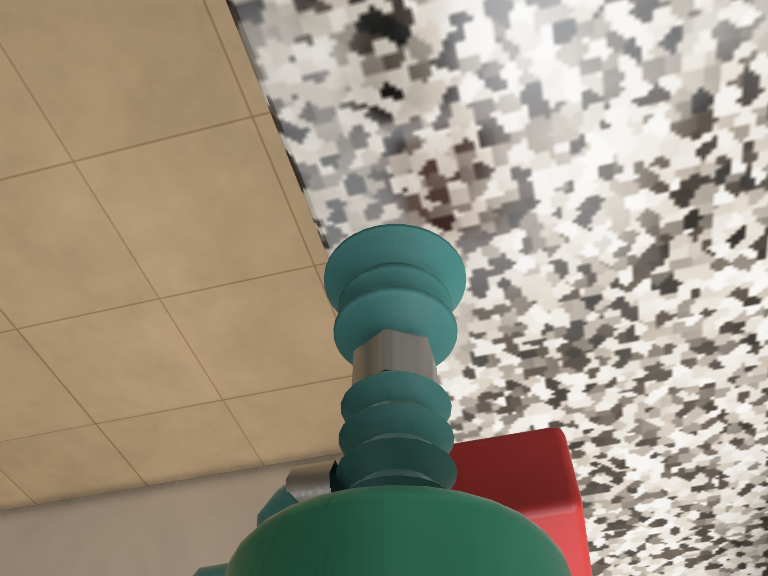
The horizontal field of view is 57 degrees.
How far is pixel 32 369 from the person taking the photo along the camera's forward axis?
5.035 ft

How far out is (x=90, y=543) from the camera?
5.684 feet

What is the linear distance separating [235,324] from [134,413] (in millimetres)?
389

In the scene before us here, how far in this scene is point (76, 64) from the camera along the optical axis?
1091mm

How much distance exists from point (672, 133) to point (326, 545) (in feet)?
0.41

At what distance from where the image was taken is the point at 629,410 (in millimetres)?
213

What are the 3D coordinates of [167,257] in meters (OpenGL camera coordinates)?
(-0.408, 0.058, -1.339)

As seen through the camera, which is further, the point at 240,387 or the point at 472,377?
the point at 240,387

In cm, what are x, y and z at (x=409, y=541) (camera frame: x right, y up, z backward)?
(0.2, -2.3, -6.6)

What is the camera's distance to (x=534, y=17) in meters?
0.14

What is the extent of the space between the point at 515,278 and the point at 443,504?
115 mm

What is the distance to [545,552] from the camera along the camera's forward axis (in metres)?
0.07

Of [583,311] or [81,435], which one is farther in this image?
[81,435]

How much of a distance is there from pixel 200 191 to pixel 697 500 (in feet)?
3.65

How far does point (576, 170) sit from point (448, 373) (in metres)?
0.07

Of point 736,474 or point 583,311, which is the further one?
point 736,474

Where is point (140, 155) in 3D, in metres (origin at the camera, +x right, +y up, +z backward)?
(-0.410, 0.223, -1.196)

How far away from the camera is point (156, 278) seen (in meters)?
1.37

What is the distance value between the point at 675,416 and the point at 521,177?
0.337 ft

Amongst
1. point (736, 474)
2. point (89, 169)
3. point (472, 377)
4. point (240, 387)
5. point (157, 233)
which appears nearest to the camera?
point (472, 377)

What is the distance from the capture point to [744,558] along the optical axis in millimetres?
273

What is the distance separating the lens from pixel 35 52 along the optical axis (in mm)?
1078

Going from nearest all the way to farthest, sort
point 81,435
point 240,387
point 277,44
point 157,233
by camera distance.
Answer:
point 277,44
point 157,233
point 240,387
point 81,435
